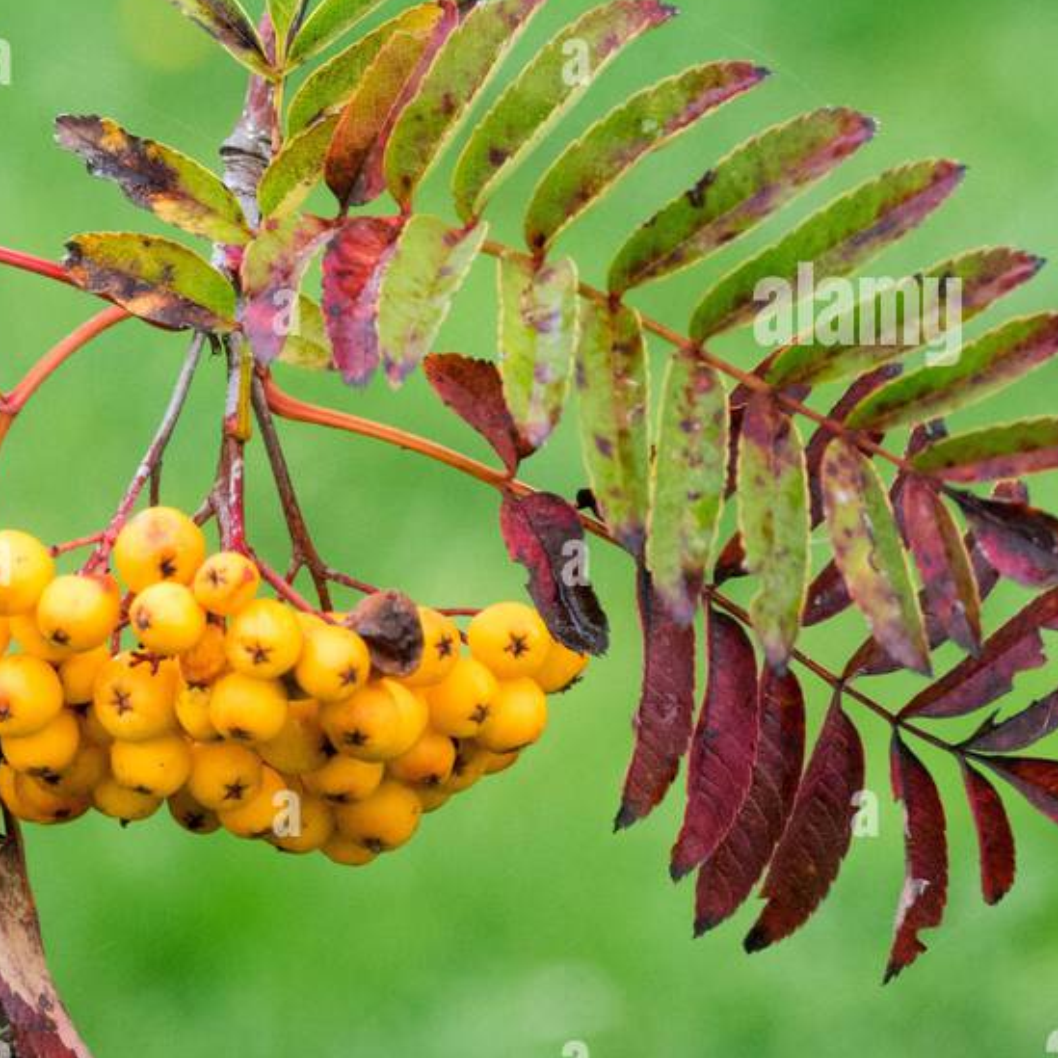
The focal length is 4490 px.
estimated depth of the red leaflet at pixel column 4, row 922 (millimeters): 485
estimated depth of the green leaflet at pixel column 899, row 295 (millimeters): 481
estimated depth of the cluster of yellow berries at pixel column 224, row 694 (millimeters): 474
